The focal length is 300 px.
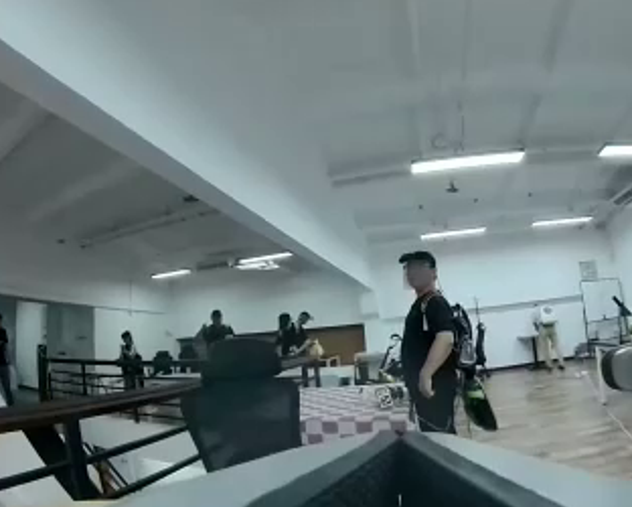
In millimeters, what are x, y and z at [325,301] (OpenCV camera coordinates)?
(166, 955, 6165)

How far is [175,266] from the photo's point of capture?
22.188 ft

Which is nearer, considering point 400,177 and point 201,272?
point 400,177

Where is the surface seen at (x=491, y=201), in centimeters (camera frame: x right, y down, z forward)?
(325.3, -105.4, 513.6)

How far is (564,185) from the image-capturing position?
430.5cm

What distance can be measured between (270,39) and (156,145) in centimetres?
163.9

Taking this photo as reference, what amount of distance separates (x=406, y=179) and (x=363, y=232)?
1.69 m

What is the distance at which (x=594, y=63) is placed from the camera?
2.07m

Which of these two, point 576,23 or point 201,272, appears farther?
point 201,272

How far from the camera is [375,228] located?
588.0cm

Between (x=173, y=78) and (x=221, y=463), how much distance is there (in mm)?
1946

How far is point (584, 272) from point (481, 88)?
4.75 metres

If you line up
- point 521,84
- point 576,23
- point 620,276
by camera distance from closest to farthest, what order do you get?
point 576,23 → point 521,84 → point 620,276

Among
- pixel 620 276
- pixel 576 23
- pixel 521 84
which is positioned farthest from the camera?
pixel 620 276

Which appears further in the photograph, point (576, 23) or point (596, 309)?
point (596, 309)

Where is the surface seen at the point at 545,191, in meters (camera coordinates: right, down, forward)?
(4.126, -1.255, 4.563)

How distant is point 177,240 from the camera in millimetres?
6285

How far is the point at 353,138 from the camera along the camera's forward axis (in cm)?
379.2

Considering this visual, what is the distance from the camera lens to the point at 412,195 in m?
5.03

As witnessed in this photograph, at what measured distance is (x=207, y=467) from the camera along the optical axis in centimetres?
103.2

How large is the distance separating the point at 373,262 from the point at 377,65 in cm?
405.0

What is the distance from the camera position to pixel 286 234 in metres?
2.95

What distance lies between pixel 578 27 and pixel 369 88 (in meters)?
2.12
